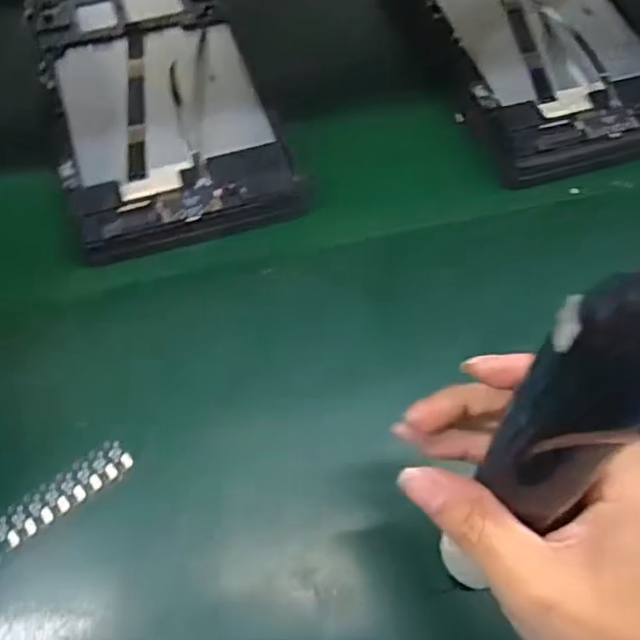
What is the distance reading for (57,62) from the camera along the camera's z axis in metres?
0.443

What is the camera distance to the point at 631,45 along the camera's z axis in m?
0.495

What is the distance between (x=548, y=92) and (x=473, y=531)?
36.2 cm

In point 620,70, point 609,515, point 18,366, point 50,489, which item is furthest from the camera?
point 620,70

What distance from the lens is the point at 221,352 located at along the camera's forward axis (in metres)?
0.422

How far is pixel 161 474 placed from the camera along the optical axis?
413mm

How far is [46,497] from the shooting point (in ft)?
1.046

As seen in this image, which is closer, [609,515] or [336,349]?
[609,515]

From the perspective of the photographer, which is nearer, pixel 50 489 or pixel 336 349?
pixel 50 489

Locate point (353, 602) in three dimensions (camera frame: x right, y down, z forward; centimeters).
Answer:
(2.3, 19.8, 42.1)

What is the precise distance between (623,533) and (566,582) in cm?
2.5

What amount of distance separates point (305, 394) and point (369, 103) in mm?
238

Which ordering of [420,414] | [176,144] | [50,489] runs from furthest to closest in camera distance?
[176,144], [50,489], [420,414]

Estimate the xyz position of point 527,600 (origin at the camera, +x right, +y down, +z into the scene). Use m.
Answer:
(0.068, 0.093, 0.206)

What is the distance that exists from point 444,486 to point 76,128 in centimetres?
34.3

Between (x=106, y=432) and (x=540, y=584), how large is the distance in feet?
0.956

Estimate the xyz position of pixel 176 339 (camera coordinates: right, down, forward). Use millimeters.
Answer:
(-99, 14, 415)

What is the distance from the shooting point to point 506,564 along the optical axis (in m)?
0.208

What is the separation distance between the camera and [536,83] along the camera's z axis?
0.471 meters

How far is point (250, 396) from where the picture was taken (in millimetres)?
424

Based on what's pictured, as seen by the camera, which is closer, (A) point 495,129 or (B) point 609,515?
(B) point 609,515

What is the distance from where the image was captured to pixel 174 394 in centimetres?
41.5

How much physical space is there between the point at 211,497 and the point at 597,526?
275 millimetres
